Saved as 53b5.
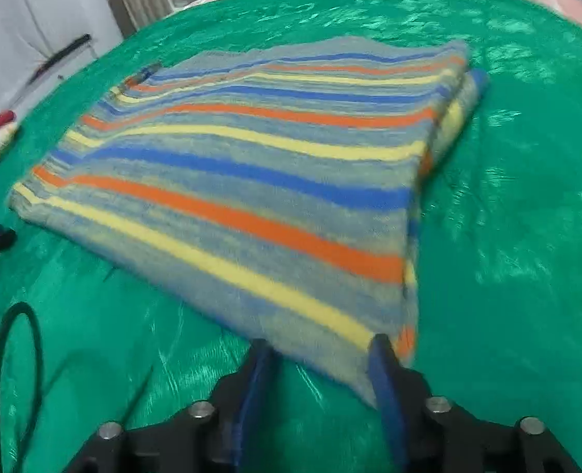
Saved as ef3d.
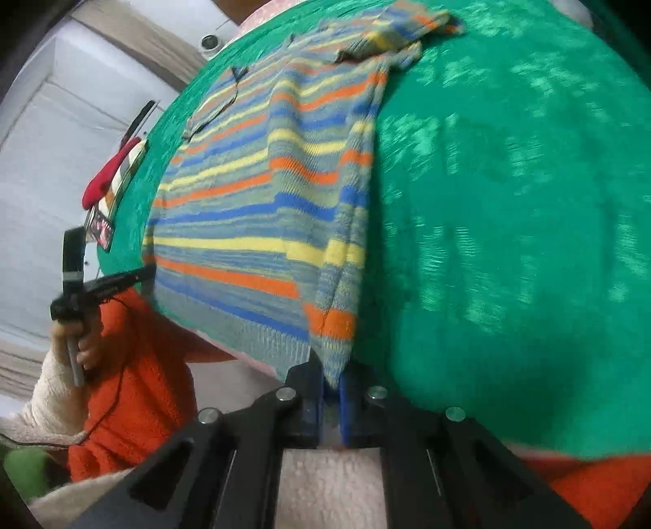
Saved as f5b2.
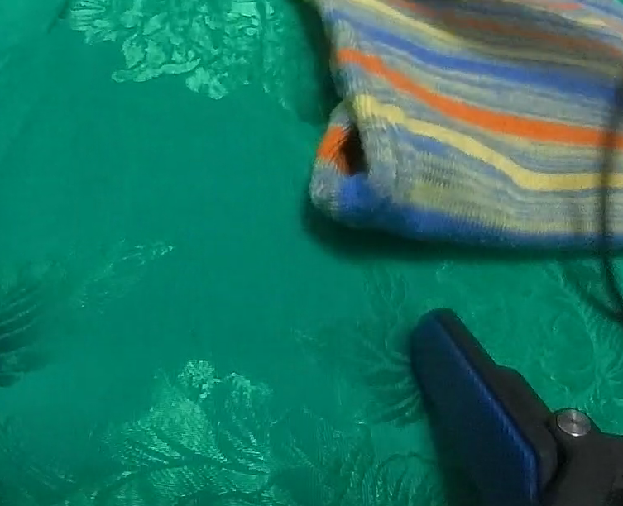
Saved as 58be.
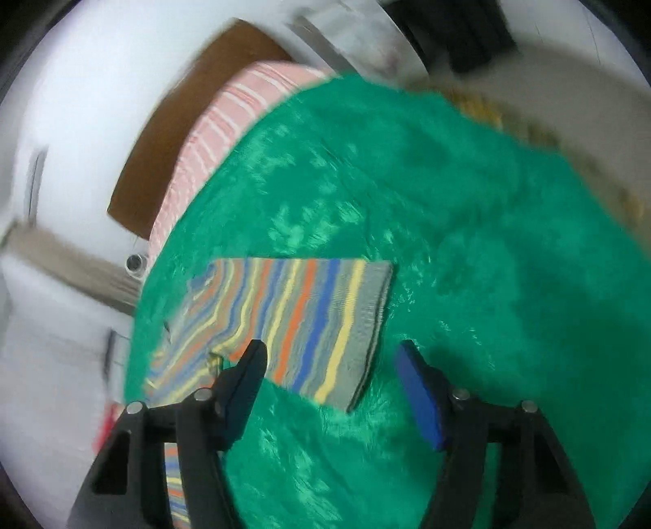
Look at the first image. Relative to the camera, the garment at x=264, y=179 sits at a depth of 16 cm.
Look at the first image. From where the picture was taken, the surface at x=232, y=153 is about 18 cm away.
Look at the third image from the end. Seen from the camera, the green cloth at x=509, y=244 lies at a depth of 10 cm.
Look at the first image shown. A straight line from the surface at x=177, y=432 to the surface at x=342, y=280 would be 8 cm long.
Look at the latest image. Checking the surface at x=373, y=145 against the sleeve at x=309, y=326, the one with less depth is the sleeve at x=309, y=326.
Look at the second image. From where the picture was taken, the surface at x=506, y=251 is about 10 cm away.
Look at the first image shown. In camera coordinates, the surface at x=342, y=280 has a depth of 12 cm.
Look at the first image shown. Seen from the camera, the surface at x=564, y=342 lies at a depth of 9 cm.
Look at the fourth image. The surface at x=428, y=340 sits 15 cm from the camera.
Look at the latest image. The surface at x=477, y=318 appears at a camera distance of 13 cm.
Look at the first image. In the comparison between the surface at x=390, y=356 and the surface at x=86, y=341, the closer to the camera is the surface at x=390, y=356.
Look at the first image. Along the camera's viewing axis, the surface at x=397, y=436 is 7 cm out.
